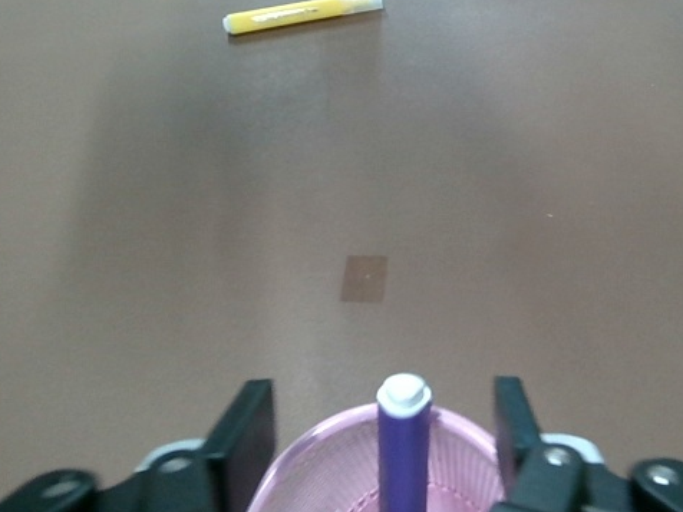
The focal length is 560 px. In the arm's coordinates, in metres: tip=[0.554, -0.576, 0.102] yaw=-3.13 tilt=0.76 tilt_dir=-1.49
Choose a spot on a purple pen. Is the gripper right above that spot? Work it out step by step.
Purple pen: pixel (403, 452)
Going straight down, the gripper lands at: (384, 402)
Error right in the picture ≈ 0.007 m
Error up in the picture ≈ -0.015 m
Picture right, in the arm's axes = (cos(yaw), sin(yaw)) = (cos(-3.13), sin(-3.13)) = (-1.000, -0.012)
Picture up, in the arm's axes = (-sin(yaw), cos(yaw)) = (0.012, -1.000)
Move = error right × picture right + error up × picture up = 0.007 × (-1.000, -0.012) + (-0.015) × (0.012, -1.000) = (-0.007, 0.015) m
Target = tip + move = (0.554, -0.576) + (-0.007, 0.015) = (0.547, -0.561) m
Distance to move = √((-0.007)² + 0.015²) = 0.017 m
Lined up (within 0.02 m)? 0.017 < 0.02, so yes
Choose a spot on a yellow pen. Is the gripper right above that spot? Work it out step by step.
Yellow pen: pixel (303, 13)
Going straight down, the gripper lands at: (384, 402)
Error right in the picture ≈ -0.090 m
Error up in the picture ≈ 0.357 m
Picture right, in the arm's axes = (cos(yaw), sin(yaw)) = (cos(-3.13), sin(-3.13)) = (-1.000, -0.012)
Picture up, in the arm's axes = (-sin(yaw), cos(yaw)) = (0.012, -1.000)
Move = error right × picture right + error up × picture up = -0.090 × (-1.000, -0.012) + 0.357 × (0.012, -1.000) = (0.094, -0.356) m
Target = tip + move = (0.554, -0.576) + (0.094, -0.356) = (0.648, -0.932) m
Distance to move = √(0.094² + (-0.356)²) = 0.368 m
Lined up (within 0.02 m)? 0.368 ≥ 0.02, so no
